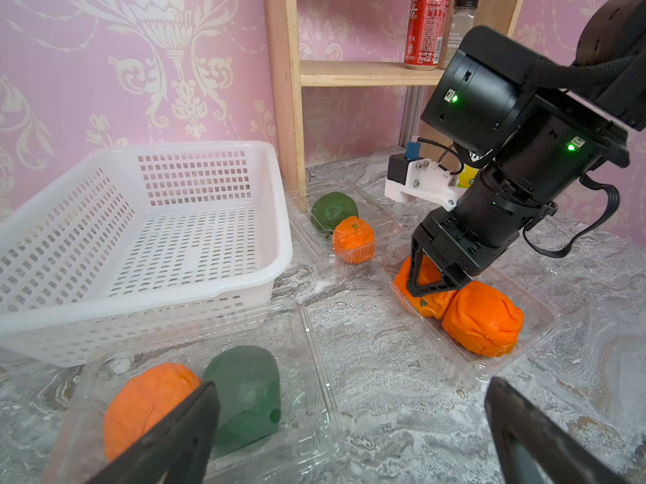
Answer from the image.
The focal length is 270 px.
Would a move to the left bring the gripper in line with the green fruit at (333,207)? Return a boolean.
True

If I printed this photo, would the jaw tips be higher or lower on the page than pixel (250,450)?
Higher

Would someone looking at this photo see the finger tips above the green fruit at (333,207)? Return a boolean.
False

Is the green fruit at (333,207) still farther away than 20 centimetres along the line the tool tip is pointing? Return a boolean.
True

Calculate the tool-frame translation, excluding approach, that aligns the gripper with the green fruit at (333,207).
Left 3.0 centimetres and down 6.2 centimetres

